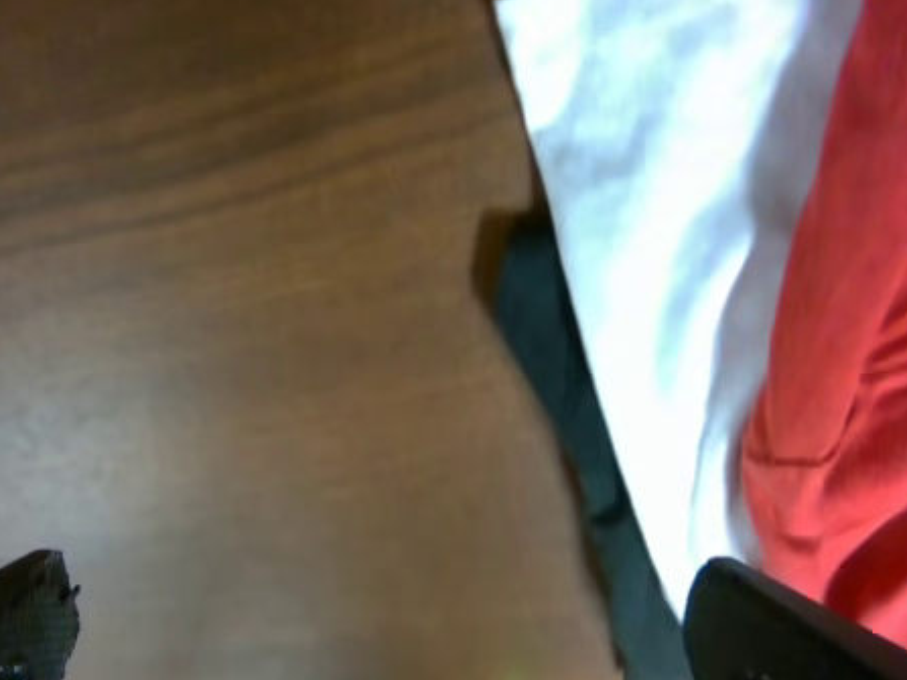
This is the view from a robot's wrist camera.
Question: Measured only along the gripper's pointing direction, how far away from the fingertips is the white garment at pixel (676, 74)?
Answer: 3.3 in

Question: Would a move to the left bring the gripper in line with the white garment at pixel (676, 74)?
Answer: no

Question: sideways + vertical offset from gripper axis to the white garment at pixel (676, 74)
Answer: 2.5 in right, 2.6 in up

